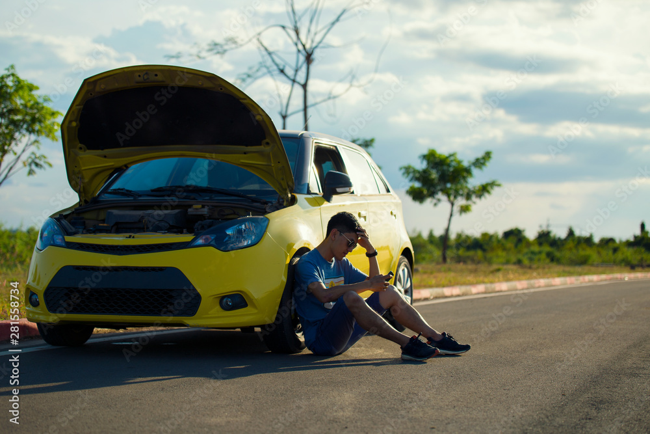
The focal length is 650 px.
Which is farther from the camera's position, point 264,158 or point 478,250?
point 478,250

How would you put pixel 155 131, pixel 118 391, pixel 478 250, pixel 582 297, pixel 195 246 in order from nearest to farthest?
pixel 118 391 < pixel 195 246 < pixel 155 131 < pixel 582 297 < pixel 478 250

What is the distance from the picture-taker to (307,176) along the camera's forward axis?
18.1 ft

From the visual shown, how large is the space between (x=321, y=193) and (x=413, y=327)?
1417 mm

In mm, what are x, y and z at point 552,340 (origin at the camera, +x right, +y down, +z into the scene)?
(2106, 1145, 6004)

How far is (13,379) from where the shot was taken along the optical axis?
391 cm

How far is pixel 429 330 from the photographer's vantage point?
5059mm

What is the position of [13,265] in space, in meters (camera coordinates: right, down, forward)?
(-6.38, 0.99, 13.27)

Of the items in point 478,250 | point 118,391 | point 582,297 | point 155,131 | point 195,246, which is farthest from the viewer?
point 478,250

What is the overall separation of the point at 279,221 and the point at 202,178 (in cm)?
110

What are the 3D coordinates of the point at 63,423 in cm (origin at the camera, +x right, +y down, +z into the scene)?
(-122, 96, 302)

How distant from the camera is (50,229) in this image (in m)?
4.86

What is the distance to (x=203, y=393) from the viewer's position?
3631mm

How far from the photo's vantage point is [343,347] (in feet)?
16.0

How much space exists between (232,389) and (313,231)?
5.86ft

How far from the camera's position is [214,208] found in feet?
16.3

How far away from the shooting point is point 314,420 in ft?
10.3

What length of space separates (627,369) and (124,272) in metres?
3.63

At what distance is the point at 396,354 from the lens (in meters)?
5.18

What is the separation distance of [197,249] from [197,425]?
1.67 meters

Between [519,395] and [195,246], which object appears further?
[195,246]

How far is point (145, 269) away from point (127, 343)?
50.2 inches

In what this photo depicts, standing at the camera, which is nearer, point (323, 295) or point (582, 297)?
point (323, 295)
